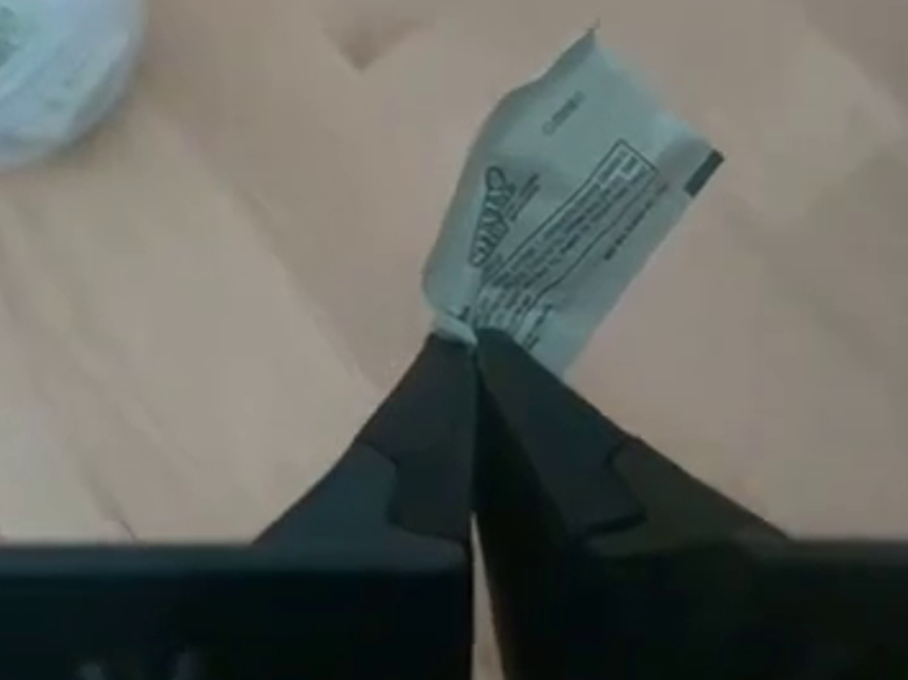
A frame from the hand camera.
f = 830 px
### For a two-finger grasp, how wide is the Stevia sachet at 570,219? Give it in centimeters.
2.7

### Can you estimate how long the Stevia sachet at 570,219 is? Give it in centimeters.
4.1

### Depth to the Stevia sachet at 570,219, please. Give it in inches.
4.3

